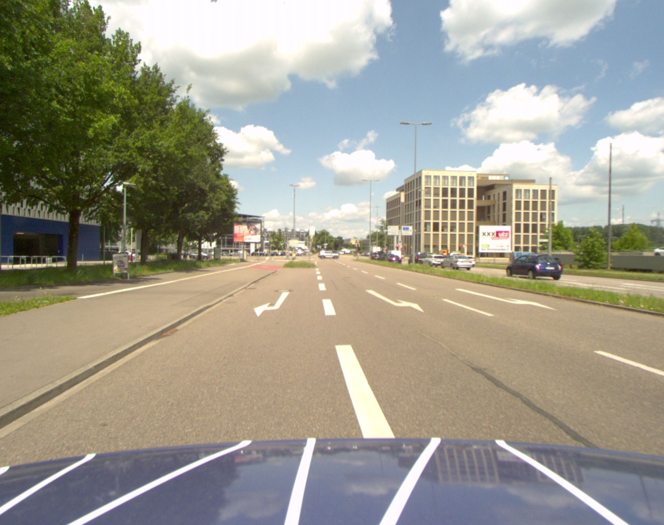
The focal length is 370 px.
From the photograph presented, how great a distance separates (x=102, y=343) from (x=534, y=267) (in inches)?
901

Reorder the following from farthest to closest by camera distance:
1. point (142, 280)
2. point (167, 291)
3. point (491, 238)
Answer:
point (491, 238), point (142, 280), point (167, 291)

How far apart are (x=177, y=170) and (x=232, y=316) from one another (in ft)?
54.0

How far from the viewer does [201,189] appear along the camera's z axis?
3419 centimetres

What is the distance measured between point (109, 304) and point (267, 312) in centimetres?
457

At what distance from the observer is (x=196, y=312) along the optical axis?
382 inches

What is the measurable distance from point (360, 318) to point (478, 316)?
290cm

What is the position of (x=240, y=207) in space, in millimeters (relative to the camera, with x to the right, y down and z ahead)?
(-12921, -7631, 50362)

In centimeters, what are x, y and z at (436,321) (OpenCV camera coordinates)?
(234, 133, 854)

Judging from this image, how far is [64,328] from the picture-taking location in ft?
23.6

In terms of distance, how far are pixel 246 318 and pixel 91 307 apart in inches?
169

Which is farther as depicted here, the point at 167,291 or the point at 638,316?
the point at 167,291

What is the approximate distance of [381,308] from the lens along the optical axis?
420 inches

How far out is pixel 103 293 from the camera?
1230 centimetres

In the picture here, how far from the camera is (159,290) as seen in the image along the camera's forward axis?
1397cm

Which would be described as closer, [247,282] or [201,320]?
[201,320]

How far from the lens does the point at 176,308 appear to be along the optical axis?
1010 cm

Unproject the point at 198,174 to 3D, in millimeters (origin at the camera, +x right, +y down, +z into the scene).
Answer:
(-12590, -8197, 33463)

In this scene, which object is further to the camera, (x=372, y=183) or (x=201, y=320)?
(x=372, y=183)

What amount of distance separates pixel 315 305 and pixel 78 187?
50.0 feet

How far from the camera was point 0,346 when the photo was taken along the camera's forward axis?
5771 millimetres

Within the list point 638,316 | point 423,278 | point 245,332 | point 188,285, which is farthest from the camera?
point 423,278

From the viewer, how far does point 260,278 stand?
22.0 metres
